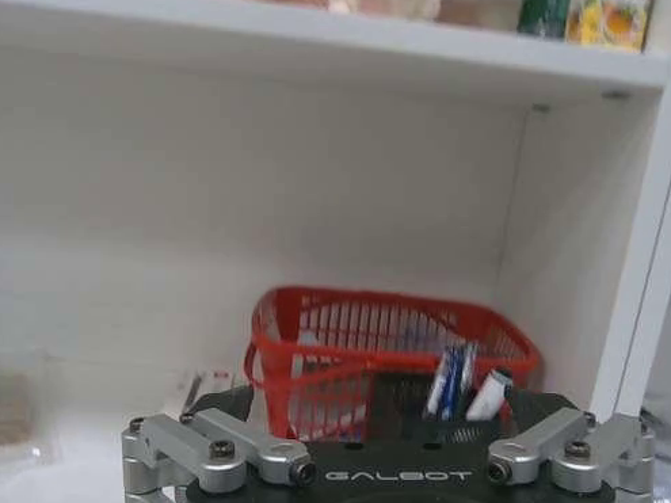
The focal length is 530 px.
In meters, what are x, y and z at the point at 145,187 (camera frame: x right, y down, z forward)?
(-0.199, -0.066, 0.565)

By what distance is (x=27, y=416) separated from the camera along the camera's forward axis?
46.1 centimetres

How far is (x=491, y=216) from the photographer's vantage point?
0.58 meters

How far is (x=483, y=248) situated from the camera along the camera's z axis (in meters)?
0.58

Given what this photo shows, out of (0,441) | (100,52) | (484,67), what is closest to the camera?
(484,67)

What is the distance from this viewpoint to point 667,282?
1.143 ft

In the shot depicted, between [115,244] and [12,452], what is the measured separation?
228 mm

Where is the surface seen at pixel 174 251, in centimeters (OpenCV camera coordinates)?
(-17.4, 0.0, 57.9)

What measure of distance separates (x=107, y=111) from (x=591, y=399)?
1.689 feet

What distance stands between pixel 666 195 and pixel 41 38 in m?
0.49

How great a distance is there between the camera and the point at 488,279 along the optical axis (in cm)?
59.0

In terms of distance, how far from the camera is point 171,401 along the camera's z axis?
1.606 feet

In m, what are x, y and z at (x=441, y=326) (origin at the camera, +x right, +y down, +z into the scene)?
(0.119, 0.084, 0.590)

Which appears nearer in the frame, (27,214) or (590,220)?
(590,220)

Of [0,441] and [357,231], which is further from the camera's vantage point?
[357,231]

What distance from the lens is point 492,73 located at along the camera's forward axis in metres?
0.35

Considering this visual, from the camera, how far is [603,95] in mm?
379

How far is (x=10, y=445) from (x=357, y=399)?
0.28m

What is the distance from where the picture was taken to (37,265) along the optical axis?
0.58 m

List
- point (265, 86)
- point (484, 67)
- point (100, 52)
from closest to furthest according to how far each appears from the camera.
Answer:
point (484, 67)
point (100, 52)
point (265, 86)

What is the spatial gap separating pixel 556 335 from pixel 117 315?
45.6cm

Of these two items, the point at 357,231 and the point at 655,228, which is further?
the point at 357,231

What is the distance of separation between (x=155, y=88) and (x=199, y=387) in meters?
0.30
